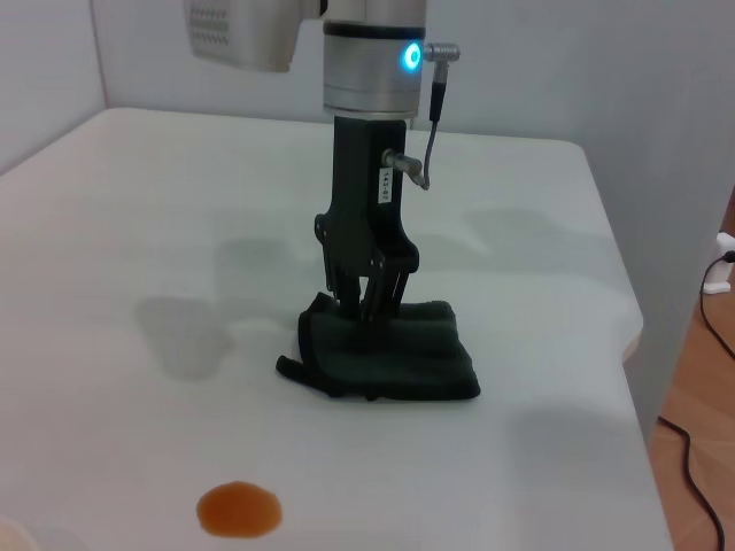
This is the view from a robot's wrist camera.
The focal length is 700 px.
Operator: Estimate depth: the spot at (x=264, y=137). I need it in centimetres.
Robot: 82.7
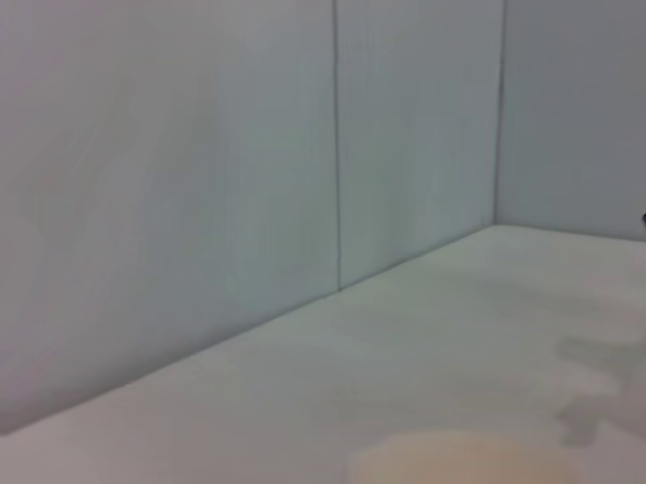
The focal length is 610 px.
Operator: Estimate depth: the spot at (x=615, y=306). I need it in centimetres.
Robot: 59.0
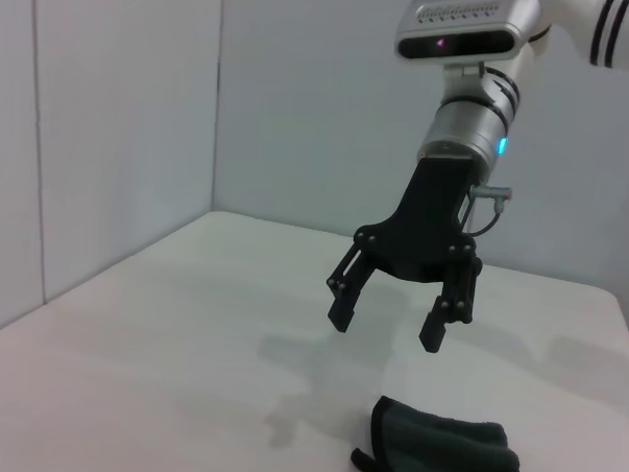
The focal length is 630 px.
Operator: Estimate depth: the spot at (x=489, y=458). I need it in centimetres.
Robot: 46.5
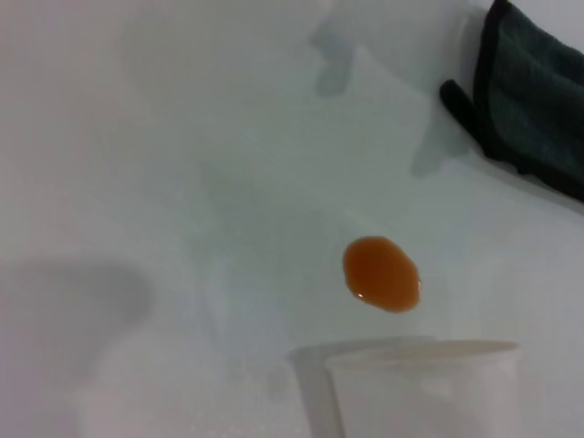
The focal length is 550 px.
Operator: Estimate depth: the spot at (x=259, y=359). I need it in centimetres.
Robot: 24.1
